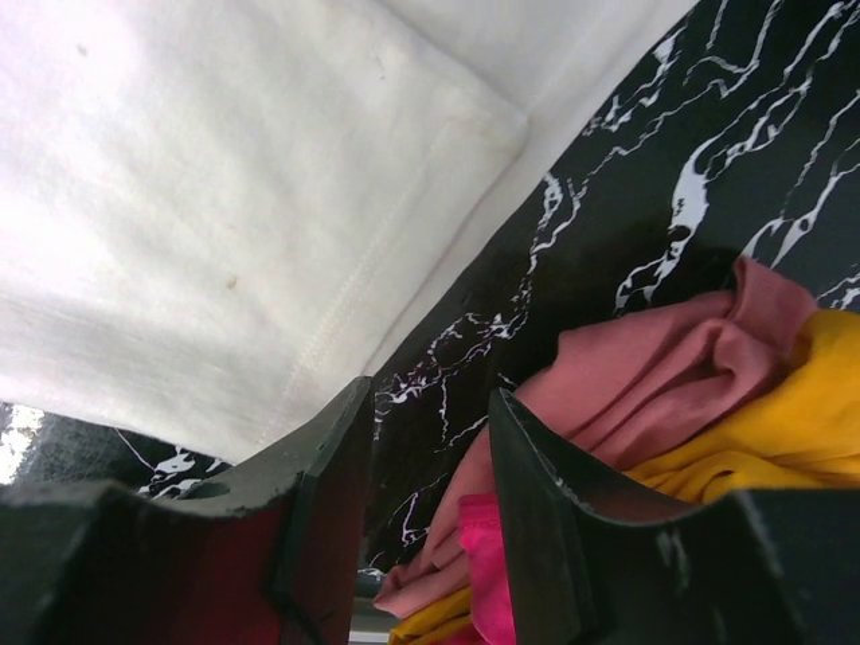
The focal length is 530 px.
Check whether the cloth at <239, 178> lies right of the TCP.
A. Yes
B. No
B.
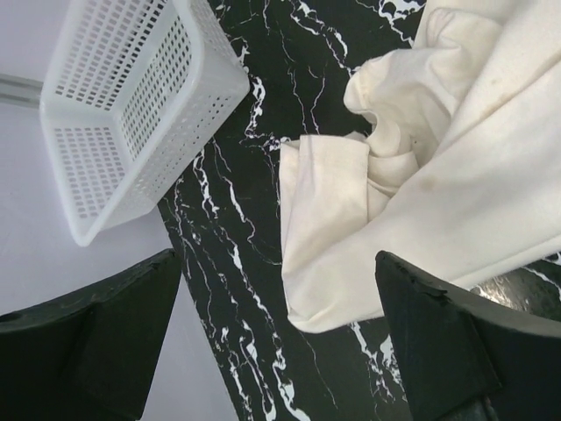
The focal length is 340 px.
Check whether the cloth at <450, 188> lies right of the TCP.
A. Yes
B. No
A.
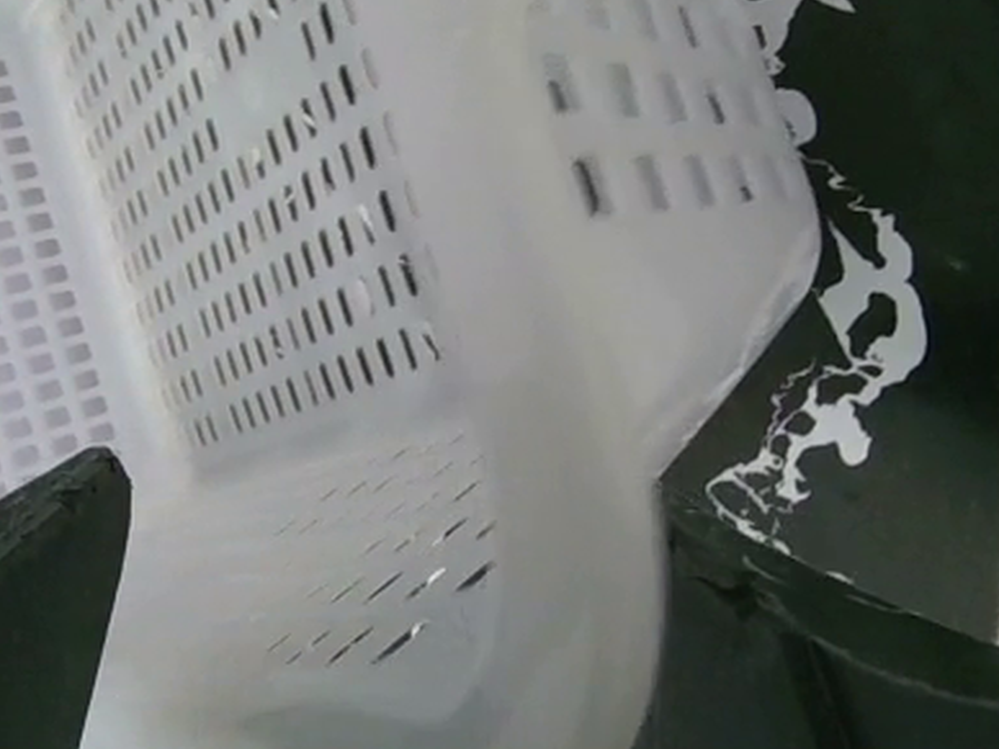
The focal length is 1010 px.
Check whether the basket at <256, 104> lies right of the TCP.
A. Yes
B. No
B.
